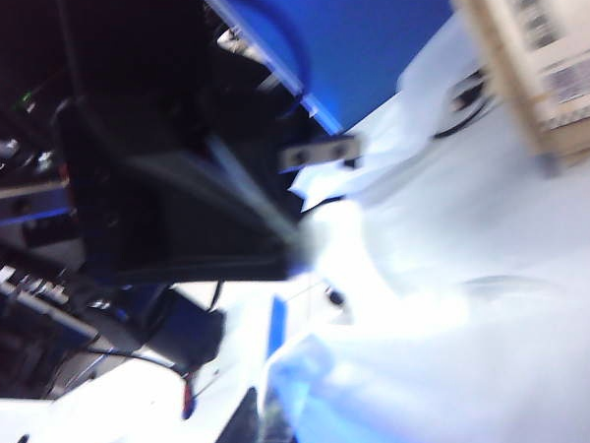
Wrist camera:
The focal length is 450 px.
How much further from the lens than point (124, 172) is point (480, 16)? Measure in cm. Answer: about 11.4 cm
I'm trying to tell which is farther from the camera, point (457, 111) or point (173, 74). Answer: point (457, 111)
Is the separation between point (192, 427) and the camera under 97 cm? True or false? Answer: true
